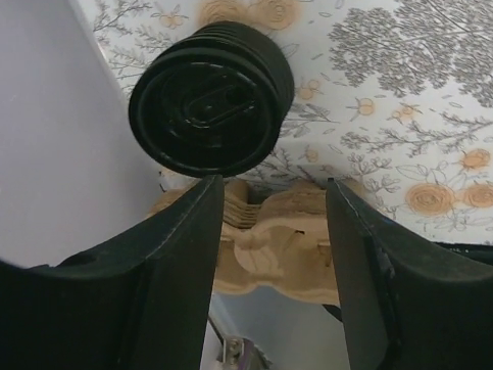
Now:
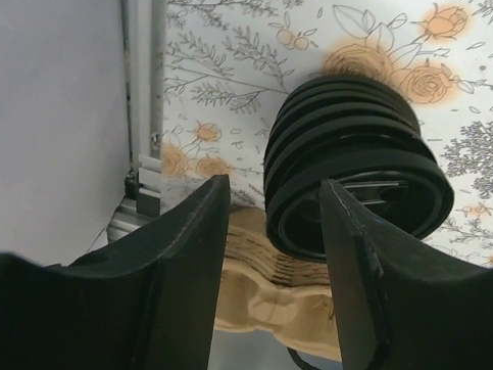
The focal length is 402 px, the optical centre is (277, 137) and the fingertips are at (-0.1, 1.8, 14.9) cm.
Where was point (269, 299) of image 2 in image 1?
[245, 246]
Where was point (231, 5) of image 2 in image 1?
[124, 14]
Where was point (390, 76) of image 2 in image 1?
[246, 16]
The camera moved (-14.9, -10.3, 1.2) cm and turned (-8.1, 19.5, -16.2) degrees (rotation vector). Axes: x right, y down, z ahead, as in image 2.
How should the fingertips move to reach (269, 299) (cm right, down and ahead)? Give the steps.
Same point in image 1: (245, 246)
Lens distortion: small
With the camera's turn undone = (245, 246) rotated by (8.1, -19.5, 16.2) degrees = (78, 161)
Parallax in x = 78 - 269 = -191 px
Pixels from centre = 78 - 277 = -199 px
Depth = (focal length · move right - pixels from centre · move ahead) / parallax = (402 · (-14.9) - (-199) · 1.2) / (-191) = (-5989.8 - (-238.8)) / (-191) = -5751 / (-191) = 30.1 cm
Right of the camera = (x - centre x) · depth / focal length = (269 - 277) · 30.1 / 402 = -0.6 cm
Down from the camera = (y - centre y) · depth / focal length = (299 - 137) · 30.1 / 402 = 12.1 cm
Offset = (right, down, depth) - fingertips = (-0.6, 12.1, 30.1) - (-0.1, 1.8, 14.9) = (-0.5, 10.3, 15.2) cm
Between the fingers? no
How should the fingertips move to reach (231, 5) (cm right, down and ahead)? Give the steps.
Same point in image 1: (124, 14)
Lens distortion: small
With the camera's turn undone = (124, 14) rotated by (8.1, -19.5, 16.2) degrees = (-15, -159)
Parallax in x = -15 - 231 = -246 px
Pixels from centre = -15 - 277 = -292 px
Depth = (focal length · move right - pixels from centre · move ahead) / parallax = (402 · (-14.9) - (-292) · 1.2) / (-246) = (-5989.8 - (-350.4)) / (-246) = -5639.4 / (-246) = 22.9 cm
Right of the camera = (x - centre x) · depth / focal length = (231 - 277) · 22.9 / 402 = -2.6 cm
Down from the camera = (y - centre y) · depth / focal length = (5 - 137) · 22.9 / 402 = -7.5 cm
Offset = (right, down, depth) - fingertips = (-2.6, -7.5, 22.9) - (-0.1, 1.8, 14.9) = (-2.5, -9.3, 8.0) cm
Between the fingers? no
